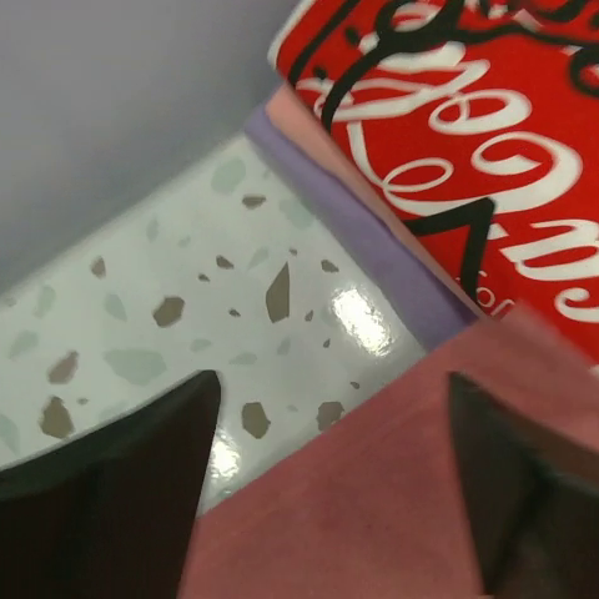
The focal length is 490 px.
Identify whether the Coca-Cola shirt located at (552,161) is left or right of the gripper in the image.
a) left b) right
b
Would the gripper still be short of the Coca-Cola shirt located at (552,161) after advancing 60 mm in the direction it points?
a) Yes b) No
a
